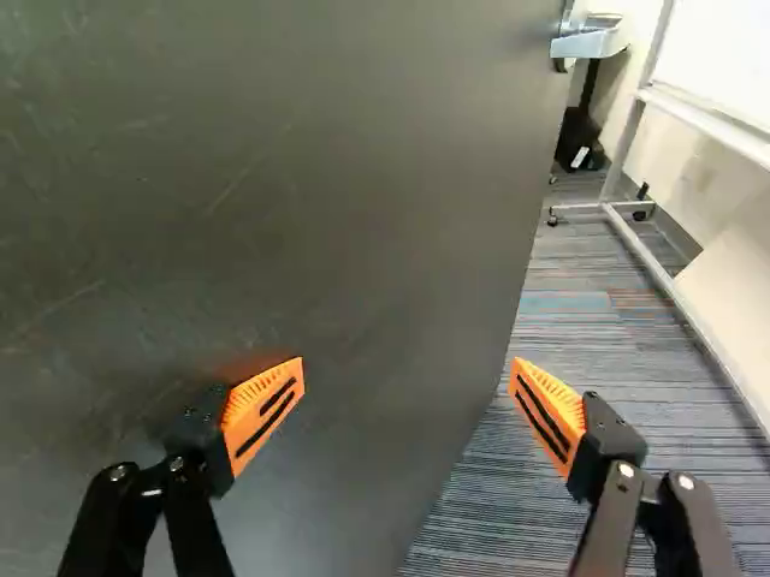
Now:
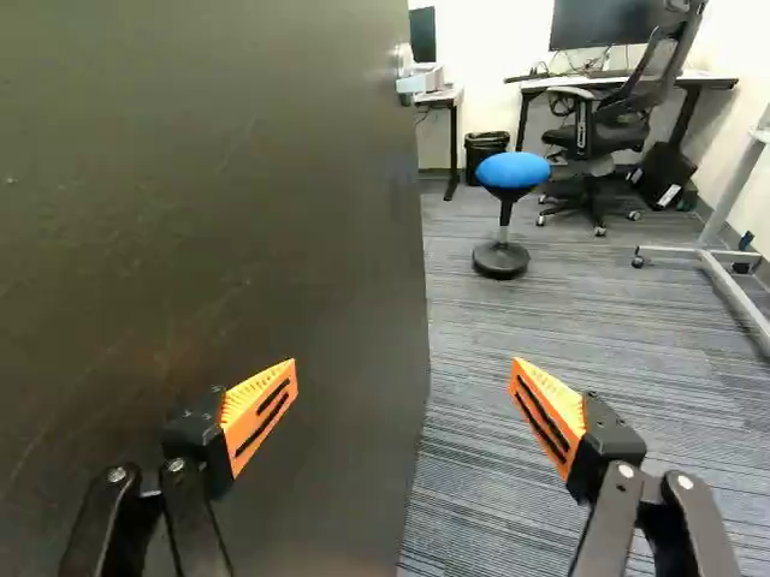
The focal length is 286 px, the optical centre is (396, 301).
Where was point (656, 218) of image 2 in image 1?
[569, 179]
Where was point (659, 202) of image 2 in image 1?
[572, 164]
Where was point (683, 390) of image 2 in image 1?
[589, 325]
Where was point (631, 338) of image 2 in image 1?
[547, 288]
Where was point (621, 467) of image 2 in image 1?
on the gripper
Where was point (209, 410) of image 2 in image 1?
on the gripper
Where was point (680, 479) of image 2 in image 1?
on the gripper
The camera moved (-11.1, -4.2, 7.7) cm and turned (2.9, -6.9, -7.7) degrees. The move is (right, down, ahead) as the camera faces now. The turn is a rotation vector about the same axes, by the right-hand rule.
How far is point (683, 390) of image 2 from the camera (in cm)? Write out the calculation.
Match in image 1: (589, 325)
Lens distortion: too large to triangulate
Depth by eye ≈ 100.2 cm
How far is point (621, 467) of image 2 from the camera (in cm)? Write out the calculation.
Match in image 1: it moves with the camera, so can't triangulate
Depth by eye ≈ 10.4 cm
